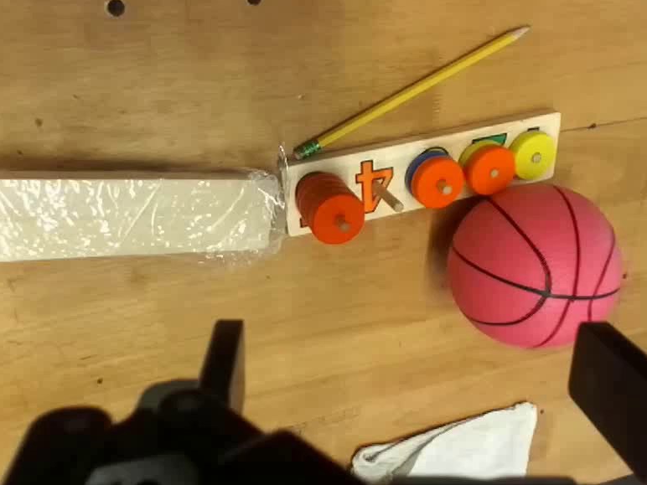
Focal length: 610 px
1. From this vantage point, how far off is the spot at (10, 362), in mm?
421mm
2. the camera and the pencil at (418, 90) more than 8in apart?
yes
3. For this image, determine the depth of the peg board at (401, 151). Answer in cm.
43.0cm
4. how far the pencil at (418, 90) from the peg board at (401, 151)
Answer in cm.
4.1cm
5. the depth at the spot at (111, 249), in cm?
37.7cm
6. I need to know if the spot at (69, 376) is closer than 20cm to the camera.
no
